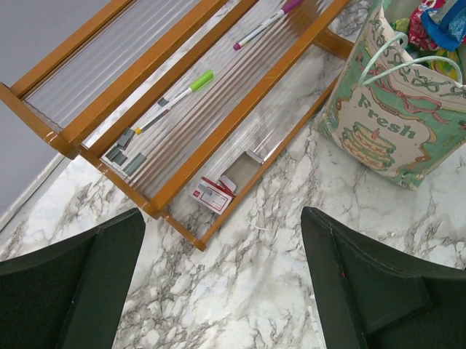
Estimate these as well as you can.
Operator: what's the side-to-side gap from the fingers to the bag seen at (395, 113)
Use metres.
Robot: 0.198 m right
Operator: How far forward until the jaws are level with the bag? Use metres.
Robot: 0.190 m
